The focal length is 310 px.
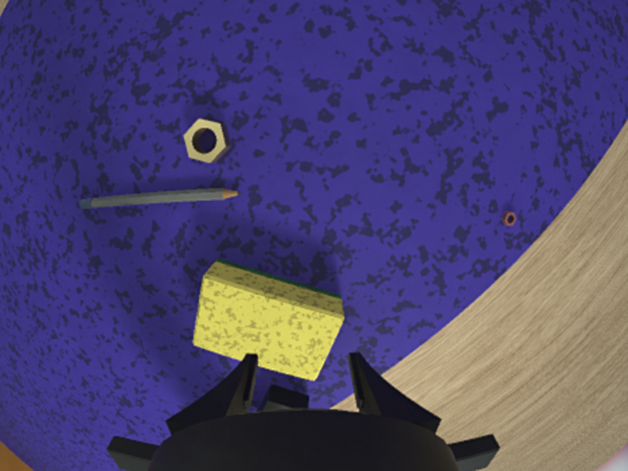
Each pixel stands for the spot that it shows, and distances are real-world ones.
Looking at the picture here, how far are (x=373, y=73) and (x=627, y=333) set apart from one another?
7.037 ft

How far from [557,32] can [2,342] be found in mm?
736

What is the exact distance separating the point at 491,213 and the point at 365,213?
9.7 centimetres

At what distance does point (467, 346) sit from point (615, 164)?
101.6cm

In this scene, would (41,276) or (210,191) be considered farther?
(41,276)

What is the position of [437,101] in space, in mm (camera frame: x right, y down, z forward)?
(83, -89, 181)

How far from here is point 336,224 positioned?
20.8 centimetres

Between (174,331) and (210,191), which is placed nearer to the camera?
(210,191)

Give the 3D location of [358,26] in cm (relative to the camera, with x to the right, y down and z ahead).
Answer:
(3.1, -13.5, 16.7)

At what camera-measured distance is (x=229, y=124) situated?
188 mm

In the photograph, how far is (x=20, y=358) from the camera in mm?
271

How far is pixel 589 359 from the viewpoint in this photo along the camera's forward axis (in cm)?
113.1

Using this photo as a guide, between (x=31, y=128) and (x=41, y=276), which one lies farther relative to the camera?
(x=41, y=276)

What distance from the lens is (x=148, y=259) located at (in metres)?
0.218

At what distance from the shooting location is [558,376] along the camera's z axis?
3.786ft

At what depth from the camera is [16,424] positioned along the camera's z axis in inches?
13.71

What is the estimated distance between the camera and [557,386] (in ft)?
3.870
